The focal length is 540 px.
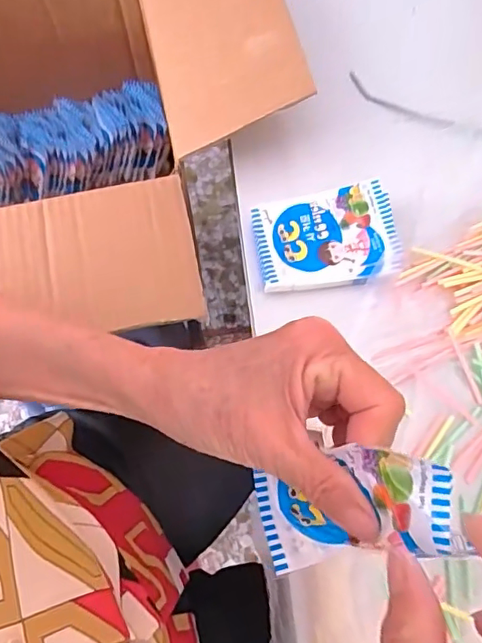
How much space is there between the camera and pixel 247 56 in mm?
433

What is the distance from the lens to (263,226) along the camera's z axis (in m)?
0.42

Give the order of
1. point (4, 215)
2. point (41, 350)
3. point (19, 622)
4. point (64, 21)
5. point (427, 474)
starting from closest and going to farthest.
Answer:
point (427, 474) < point (19, 622) < point (41, 350) < point (4, 215) < point (64, 21)

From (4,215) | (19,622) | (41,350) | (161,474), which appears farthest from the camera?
(161,474)

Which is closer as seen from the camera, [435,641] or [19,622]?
[435,641]

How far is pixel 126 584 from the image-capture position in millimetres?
319

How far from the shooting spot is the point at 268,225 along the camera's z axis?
0.42 m

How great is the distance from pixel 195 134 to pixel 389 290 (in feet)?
0.64

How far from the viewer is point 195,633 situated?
1.377 ft

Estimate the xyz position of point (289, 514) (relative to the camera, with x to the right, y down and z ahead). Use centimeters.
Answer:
(2.3, 8.9, 25.1)

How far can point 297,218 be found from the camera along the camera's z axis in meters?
0.43

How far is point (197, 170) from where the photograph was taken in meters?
1.22

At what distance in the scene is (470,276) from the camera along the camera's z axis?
0.41 m

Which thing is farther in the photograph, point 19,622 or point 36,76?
point 36,76

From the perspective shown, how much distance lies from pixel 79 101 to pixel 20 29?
0.351ft

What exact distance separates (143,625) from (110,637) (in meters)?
0.06

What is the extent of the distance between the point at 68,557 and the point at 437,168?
391mm

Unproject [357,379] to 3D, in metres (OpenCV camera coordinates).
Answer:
(0.048, 0.024, 0.224)

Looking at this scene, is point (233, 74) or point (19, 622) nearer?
point (19, 622)

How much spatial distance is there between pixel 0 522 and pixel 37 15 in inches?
20.63

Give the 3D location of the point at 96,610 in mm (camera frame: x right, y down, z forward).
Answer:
(-70, 139, 259)

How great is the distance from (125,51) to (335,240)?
14.77 inches

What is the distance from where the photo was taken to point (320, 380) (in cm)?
22.6
